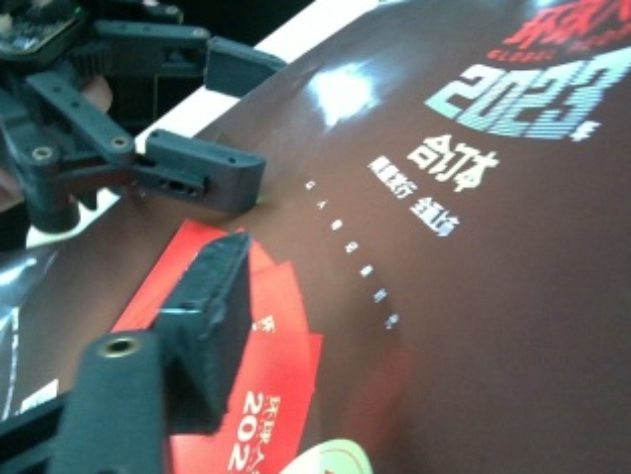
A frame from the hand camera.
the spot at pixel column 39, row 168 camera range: 5 inches
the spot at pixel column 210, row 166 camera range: 6 inches
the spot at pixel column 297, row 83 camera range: 8 inches
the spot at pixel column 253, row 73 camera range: 8 inches
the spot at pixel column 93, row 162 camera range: 6 inches
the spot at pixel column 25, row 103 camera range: 6 inches
